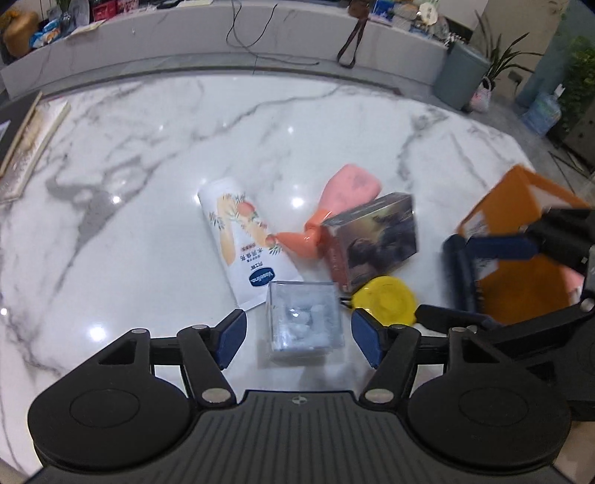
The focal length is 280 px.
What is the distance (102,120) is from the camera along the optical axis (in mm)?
304

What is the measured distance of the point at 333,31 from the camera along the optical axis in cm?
117.0

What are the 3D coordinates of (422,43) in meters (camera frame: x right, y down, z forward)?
(0.731, -1.215, 1.187)

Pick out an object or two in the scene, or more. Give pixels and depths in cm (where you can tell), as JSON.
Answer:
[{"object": "dark cylinder", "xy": [461, 275], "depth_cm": 22.5}, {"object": "clear plastic box", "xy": [303, 319]}, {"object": "white tube", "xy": [242, 238], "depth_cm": 22.5}, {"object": "orange storage box", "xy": [522, 286], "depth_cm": 17.8}, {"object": "pink bottle", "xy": [342, 201], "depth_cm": 23.3}, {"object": "yellow tape measure", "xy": [385, 299], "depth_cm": 21.4}]

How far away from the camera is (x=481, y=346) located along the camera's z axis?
0.072m

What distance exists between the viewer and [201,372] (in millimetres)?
69

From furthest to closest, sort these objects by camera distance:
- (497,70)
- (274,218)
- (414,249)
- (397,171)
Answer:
(497,70), (397,171), (274,218), (414,249)

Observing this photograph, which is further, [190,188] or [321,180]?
[321,180]

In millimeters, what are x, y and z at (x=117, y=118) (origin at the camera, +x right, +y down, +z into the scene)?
(-262, -188, 308)

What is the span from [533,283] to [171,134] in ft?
1.350

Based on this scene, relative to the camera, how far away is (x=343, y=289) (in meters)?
0.221

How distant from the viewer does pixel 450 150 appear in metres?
0.376

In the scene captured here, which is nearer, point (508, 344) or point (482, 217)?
point (508, 344)

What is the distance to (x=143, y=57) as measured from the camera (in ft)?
3.781

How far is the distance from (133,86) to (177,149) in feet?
0.734

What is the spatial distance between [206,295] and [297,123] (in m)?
0.249

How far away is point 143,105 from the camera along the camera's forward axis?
1.070 feet

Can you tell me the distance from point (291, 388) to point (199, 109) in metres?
0.353
